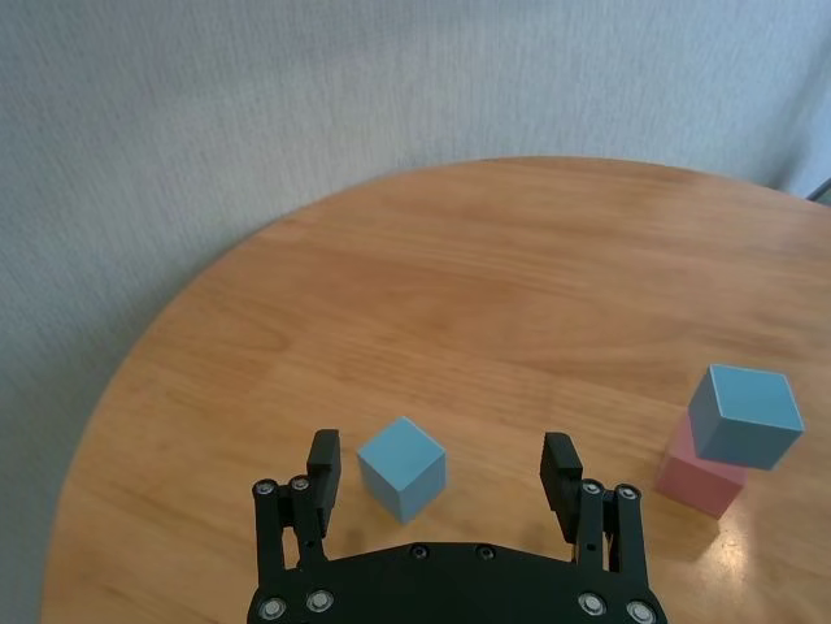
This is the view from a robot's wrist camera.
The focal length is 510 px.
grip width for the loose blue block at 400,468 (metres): 0.043
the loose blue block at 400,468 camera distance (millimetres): 226
